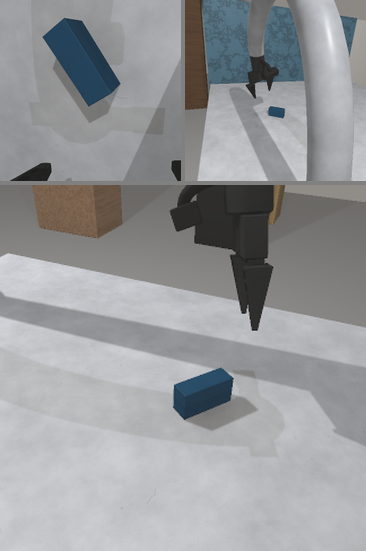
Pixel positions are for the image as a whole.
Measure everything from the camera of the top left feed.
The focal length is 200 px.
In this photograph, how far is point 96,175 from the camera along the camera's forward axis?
0.245 m

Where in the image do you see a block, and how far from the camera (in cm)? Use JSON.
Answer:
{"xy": [82, 60], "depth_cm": 17.1}

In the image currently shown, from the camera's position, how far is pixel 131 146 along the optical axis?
0.218 meters

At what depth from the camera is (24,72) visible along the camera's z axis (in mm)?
241

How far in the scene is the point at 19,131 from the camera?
0.269 meters

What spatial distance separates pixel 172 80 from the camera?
18.5 cm
